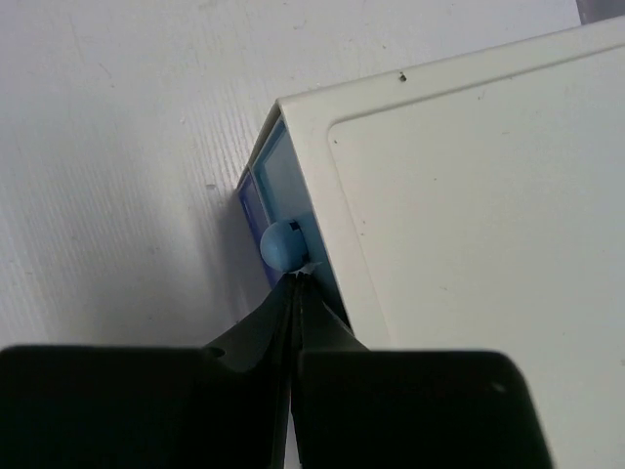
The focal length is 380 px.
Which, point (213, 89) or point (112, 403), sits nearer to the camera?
point (112, 403)

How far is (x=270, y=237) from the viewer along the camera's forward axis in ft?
0.446

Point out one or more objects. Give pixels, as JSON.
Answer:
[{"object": "light blue drawer", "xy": [291, 181]}]

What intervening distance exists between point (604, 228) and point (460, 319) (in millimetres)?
62

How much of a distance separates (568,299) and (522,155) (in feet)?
0.158

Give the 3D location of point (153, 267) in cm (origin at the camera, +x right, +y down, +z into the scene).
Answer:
(-9.9, 1.7, 23.7)

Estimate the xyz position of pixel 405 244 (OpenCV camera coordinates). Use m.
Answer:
(0.026, 0.001, 0.105)

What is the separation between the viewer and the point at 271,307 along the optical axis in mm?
106

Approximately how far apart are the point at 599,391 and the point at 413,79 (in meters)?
0.116

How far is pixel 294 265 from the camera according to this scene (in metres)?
0.136

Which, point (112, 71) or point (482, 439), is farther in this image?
point (112, 71)

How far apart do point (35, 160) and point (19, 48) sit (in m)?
0.065

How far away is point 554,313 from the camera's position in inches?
4.68

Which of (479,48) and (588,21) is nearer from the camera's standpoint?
(479,48)

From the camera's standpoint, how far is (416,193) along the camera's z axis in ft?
0.350

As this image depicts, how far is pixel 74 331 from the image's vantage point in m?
0.225

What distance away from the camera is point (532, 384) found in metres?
0.116

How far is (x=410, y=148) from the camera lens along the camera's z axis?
4.20 inches
